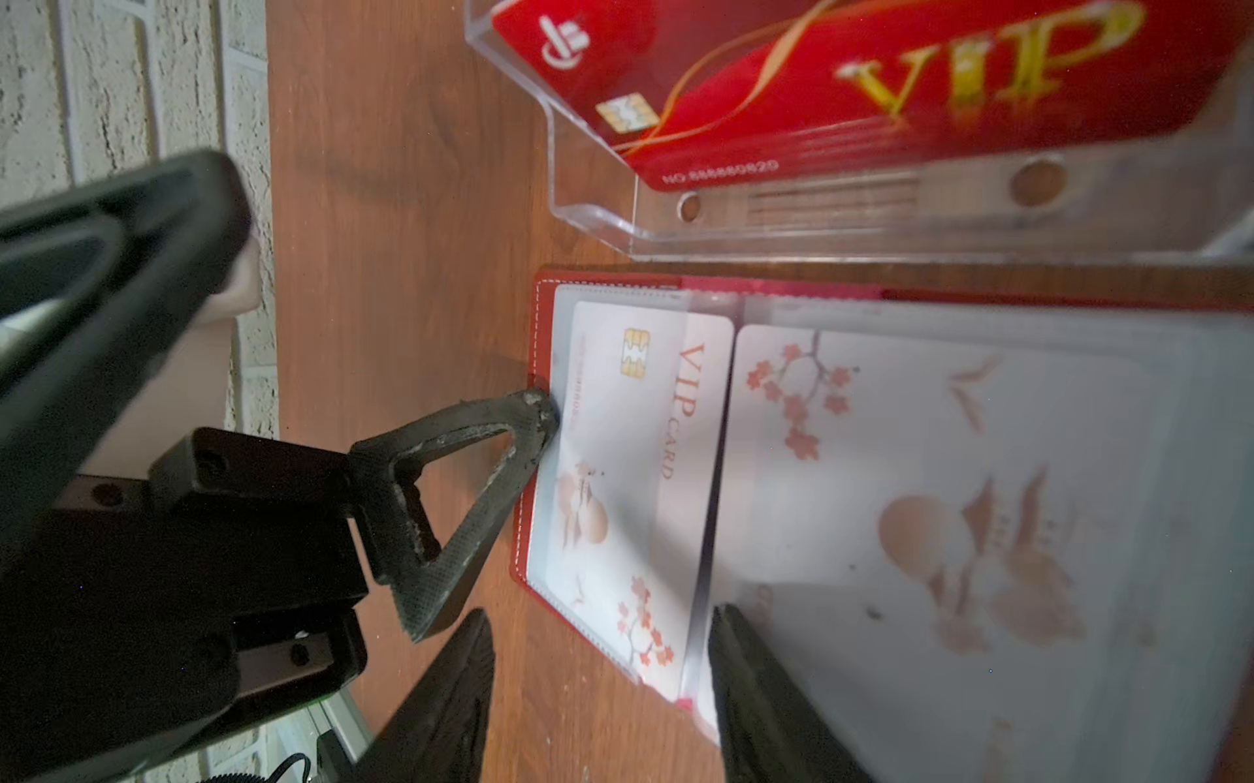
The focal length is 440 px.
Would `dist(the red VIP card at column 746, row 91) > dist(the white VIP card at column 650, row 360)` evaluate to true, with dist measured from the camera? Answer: no
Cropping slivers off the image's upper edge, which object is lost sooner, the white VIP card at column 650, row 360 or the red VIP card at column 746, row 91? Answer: the red VIP card
